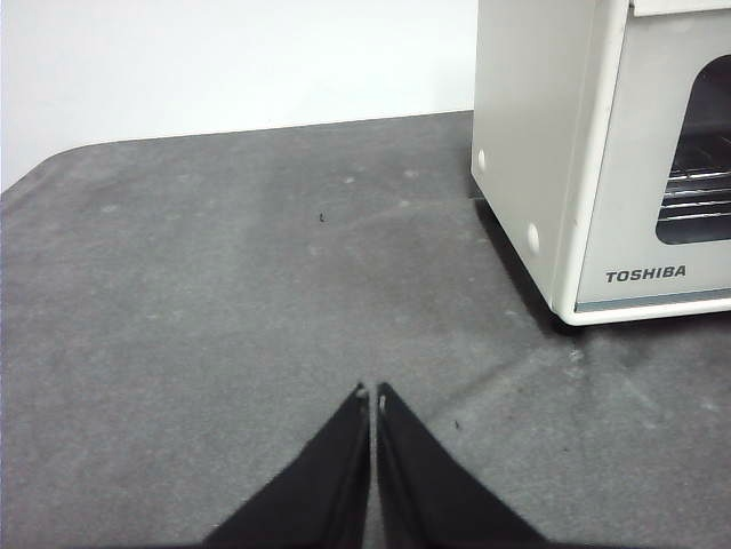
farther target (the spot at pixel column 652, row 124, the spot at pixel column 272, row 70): the spot at pixel column 272, row 70
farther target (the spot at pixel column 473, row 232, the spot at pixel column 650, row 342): the spot at pixel column 473, row 232
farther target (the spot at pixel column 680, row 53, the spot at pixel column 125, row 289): the spot at pixel column 125, row 289
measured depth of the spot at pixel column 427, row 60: 64.7 cm
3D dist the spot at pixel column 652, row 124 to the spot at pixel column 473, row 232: 20.1 cm
